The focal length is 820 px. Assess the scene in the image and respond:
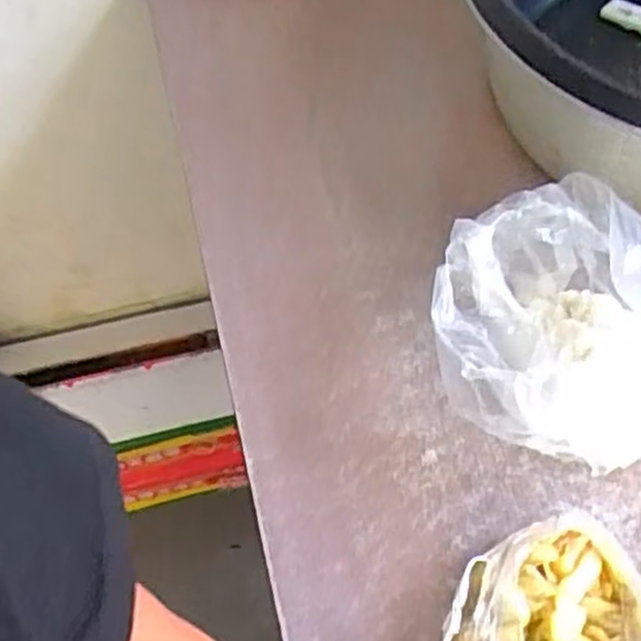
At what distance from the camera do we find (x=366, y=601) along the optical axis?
1.700 ft

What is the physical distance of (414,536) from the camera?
1.753ft

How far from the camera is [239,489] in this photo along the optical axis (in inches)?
53.78

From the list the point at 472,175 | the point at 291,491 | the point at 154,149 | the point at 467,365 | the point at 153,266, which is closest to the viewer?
the point at 467,365

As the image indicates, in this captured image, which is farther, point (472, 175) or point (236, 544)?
point (236, 544)

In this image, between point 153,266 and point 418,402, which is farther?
point 153,266

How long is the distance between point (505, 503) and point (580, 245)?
19.2 centimetres

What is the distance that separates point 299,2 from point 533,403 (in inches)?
22.01

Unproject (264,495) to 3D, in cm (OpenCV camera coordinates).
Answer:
(-3.7, 12.0, 55.3)

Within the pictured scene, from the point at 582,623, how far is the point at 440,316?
21.3cm

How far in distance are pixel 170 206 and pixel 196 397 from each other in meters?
0.27

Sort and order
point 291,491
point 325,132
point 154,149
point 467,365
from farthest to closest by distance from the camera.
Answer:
1. point 154,149
2. point 325,132
3. point 291,491
4. point 467,365

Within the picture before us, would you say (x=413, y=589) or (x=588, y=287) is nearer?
(x=413, y=589)

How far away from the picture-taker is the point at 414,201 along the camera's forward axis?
0.84m

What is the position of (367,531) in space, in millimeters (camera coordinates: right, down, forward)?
(32, 142, 541)

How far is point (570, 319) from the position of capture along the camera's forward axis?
587mm

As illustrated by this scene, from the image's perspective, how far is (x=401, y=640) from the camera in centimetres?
50.6

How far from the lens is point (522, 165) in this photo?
760mm

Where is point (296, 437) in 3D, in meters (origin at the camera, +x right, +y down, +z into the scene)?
(-0.017, 0.086, 0.597)

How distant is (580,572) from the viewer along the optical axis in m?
0.49

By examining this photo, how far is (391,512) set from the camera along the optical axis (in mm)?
544

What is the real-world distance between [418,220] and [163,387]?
537 mm

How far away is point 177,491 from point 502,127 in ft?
2.69
